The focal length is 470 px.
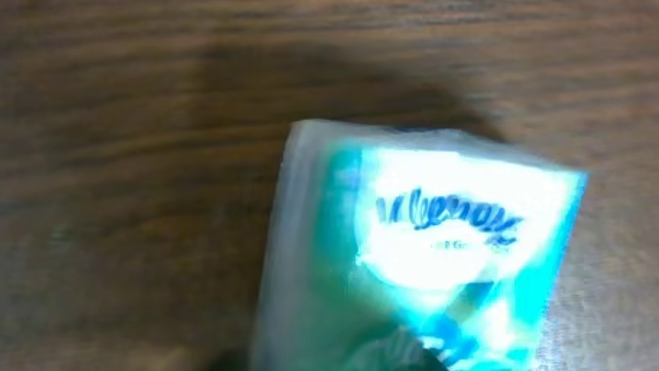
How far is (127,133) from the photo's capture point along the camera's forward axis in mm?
90

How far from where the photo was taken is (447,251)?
7.9 centimetres

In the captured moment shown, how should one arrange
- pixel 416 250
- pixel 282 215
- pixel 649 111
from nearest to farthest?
pixel 416 250 → pixel 282 215 → pixel 649 111

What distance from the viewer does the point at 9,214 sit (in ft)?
0.290

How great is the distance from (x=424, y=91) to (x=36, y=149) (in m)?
0.078

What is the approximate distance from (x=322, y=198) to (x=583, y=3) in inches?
3.11

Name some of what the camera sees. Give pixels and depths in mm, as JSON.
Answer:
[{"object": "small teal-and-white Kleenex tissue pack", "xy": [424, 247], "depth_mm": 77}]

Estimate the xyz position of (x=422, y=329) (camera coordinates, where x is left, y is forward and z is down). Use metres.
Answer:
(-0.016, 0.079, 0.025)

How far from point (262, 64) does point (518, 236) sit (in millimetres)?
58

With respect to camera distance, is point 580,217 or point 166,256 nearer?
point 166,256

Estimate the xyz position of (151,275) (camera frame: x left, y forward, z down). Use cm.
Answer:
(3.7, 9.7, 1.9)

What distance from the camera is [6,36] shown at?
82 mm

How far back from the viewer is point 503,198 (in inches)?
3.17

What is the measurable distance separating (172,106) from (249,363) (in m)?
0.059

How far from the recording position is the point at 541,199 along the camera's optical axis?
3.27 inches

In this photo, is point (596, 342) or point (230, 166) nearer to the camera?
point (230, 166)

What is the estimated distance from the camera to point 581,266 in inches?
4.82

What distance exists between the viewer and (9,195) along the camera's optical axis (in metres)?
0.088
